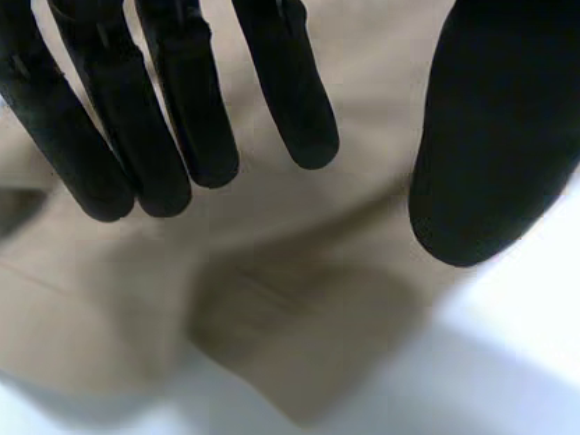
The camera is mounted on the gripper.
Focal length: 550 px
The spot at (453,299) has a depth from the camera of 7.2 inches.
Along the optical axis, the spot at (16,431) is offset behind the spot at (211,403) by 1.1 inches.
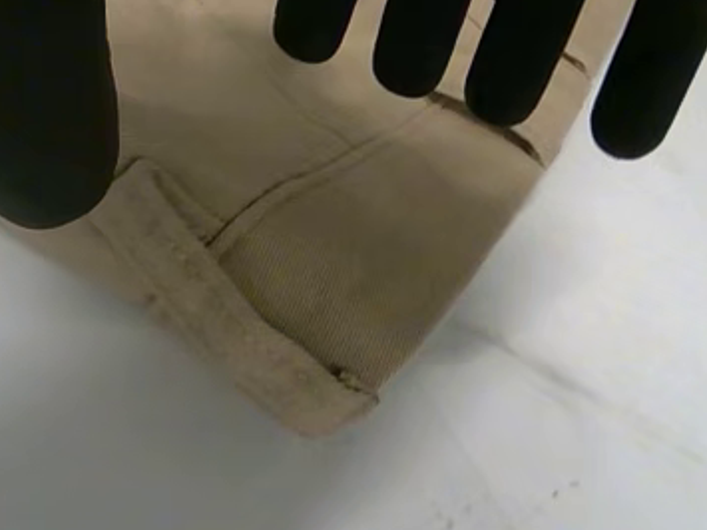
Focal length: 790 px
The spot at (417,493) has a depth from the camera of 6.2 inches.
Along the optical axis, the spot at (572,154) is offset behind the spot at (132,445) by 5.7 inches.
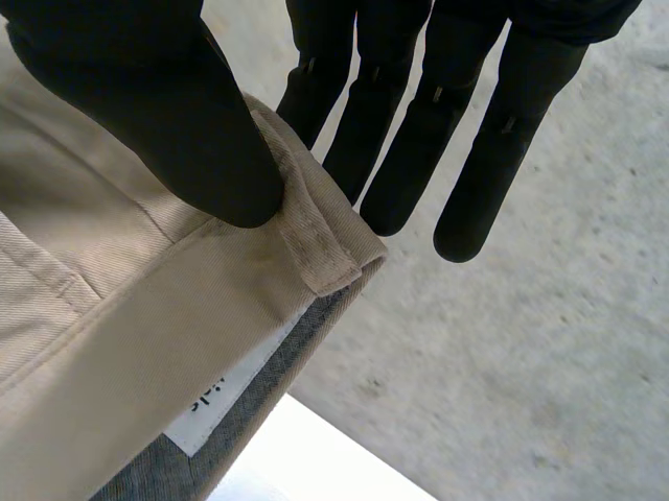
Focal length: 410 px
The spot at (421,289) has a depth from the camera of 20.4 inches.
